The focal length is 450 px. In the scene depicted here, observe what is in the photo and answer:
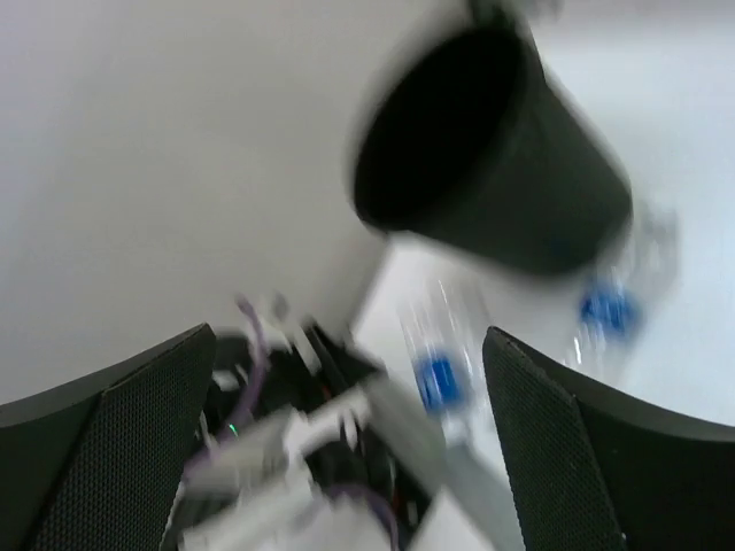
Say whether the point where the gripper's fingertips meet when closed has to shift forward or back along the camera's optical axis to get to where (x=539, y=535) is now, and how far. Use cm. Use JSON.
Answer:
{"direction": "back", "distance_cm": 4.9}

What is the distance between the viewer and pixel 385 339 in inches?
31.91

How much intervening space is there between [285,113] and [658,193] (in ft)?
1.79

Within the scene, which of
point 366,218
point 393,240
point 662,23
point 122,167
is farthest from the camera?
point 393,240

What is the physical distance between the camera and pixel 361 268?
937mm

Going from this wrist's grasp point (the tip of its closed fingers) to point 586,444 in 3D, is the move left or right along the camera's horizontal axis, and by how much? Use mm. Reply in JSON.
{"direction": "right", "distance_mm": 45}

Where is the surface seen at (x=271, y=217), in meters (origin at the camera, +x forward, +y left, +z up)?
(0.790, 0.169, 0.114)

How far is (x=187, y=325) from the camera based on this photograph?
78.9 cm

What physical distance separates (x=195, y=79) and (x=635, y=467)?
2.373ft

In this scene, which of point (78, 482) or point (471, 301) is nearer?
point (78, 482)

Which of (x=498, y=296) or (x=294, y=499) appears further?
(x=498, y=296)

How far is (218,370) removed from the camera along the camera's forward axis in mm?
452

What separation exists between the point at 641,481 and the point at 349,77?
79.7cm

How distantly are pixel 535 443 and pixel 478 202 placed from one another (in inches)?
11.90

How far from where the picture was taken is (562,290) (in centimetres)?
57.1

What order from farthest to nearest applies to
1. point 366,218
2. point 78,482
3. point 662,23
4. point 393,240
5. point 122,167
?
1. point 393,240
2. point 122,167
3. point 662,23
4. point 366,218
5. point 78,482

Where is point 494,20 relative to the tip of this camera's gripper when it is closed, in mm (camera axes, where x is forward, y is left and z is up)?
(261, -123, 258)

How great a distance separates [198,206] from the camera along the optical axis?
718 mm

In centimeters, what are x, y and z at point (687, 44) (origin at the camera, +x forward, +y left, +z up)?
(52.7, -37.9, 28.3)

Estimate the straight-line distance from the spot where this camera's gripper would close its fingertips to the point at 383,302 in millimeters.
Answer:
696

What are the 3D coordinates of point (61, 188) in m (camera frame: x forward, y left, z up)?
(0.614, 0.423, 0.129)

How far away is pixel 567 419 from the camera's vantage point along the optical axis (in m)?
0.09

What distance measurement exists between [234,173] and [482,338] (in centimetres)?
46.6

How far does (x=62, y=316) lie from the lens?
0.68 meters

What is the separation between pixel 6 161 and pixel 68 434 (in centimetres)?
67.1

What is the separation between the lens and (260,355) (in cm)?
50.7

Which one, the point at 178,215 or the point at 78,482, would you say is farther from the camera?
the point at 178,215
